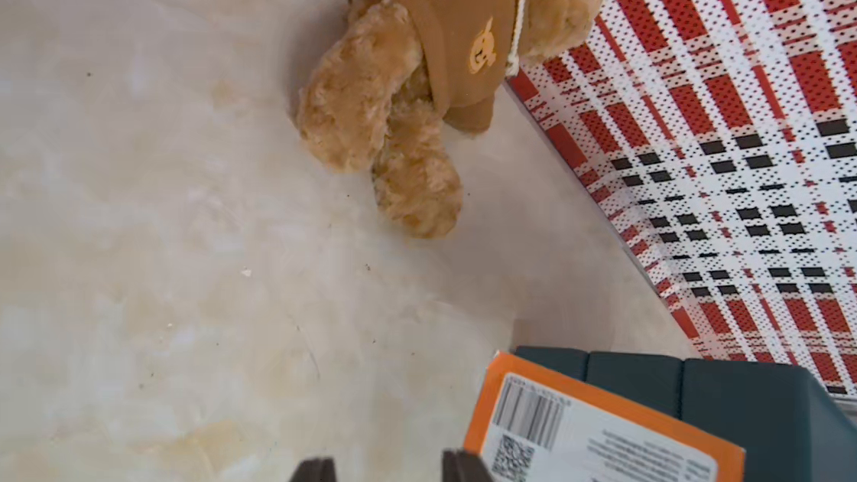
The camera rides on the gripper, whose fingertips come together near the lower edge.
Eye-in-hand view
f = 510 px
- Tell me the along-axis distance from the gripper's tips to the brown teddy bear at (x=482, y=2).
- 0.322 meters
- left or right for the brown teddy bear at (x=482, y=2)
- right
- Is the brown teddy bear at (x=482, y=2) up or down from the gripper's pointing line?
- up
